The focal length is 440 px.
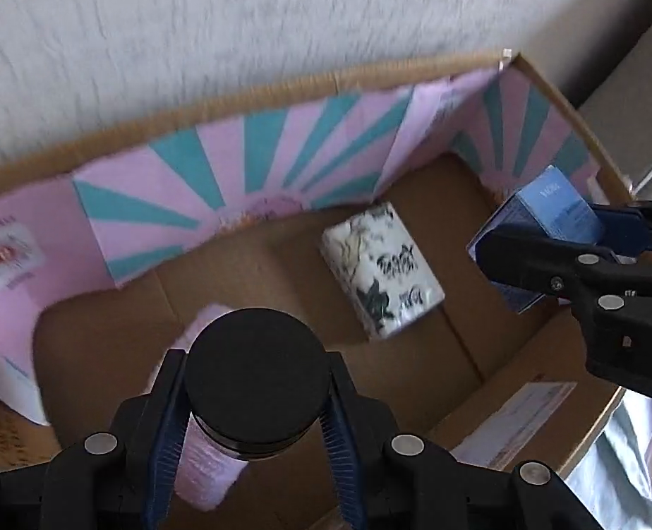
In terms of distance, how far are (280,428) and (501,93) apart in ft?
0.700

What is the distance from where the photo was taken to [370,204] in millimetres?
259

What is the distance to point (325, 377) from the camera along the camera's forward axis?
0.099 metres

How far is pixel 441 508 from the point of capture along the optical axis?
64 millimetres

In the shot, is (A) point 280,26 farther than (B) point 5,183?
Yes

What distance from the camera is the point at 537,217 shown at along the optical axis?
0.138 metres

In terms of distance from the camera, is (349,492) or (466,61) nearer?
(349,492)

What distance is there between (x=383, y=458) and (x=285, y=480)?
12.6cm

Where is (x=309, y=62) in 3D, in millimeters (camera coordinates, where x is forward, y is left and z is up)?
(153, 4, 76)

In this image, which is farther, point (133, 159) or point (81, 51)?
point (133, 159)

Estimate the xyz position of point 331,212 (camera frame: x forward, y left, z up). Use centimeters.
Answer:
(24.7, -0.3, 3.0)

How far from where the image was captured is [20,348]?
0.156 m

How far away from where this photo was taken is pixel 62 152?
11.4cm

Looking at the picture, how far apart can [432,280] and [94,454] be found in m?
0.195

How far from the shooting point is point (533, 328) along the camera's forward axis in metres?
0.253

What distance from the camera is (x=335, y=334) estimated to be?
0.222 m

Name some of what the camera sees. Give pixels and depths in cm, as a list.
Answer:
- black-lidded jar (252, 379): 9.6 cm

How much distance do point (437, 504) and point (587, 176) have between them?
0.658 ft
